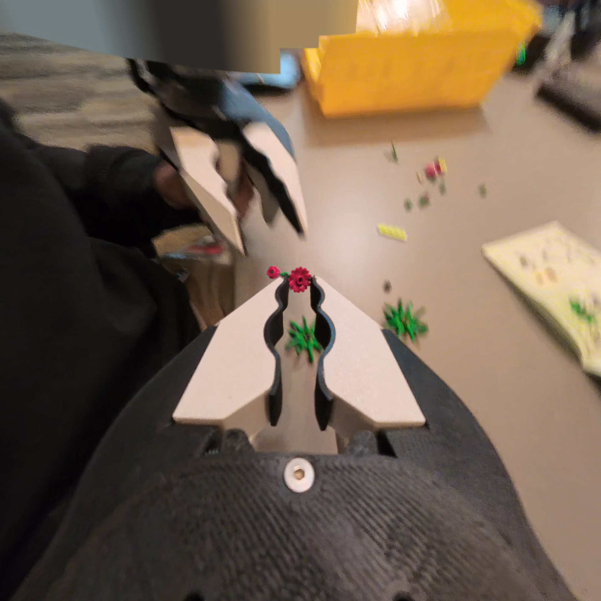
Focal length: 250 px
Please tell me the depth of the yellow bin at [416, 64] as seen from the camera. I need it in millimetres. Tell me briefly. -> Maybe 352 millimetres.
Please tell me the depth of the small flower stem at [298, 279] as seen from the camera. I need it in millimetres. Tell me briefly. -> Maybe 146 millimetres.
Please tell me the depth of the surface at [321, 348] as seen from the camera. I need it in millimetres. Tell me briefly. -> Maybe 234 millimetres.
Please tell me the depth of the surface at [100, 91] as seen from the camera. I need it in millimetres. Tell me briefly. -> Maybe 1717 millimetres.
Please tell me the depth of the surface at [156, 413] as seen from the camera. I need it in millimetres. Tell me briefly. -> Maybe 65 millimetres.
